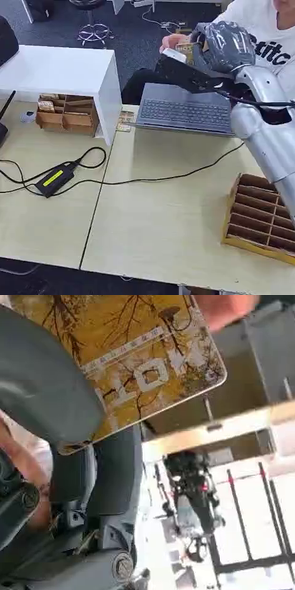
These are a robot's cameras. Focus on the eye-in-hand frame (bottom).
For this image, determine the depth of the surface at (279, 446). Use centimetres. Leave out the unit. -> 275.4
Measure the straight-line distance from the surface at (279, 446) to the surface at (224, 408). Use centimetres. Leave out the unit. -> 43.5
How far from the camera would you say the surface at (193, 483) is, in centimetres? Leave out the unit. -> 442.9
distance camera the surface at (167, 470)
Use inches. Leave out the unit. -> 172.0
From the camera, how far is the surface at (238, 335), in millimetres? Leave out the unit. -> 2968
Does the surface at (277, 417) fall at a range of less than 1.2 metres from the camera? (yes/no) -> no
